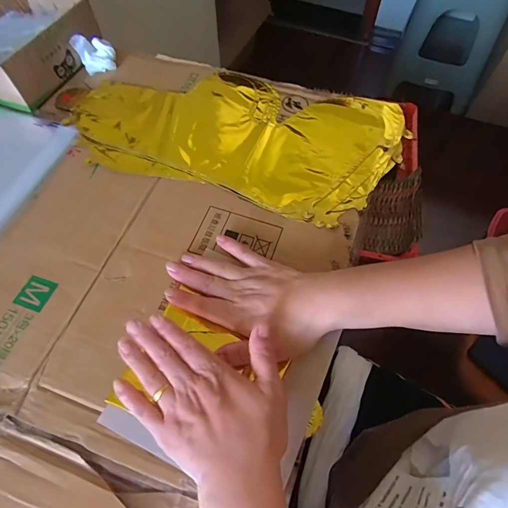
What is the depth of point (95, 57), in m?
0.52
